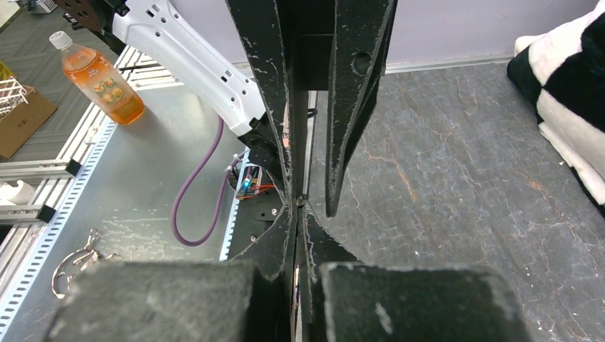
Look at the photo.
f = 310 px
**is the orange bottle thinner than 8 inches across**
Yes.

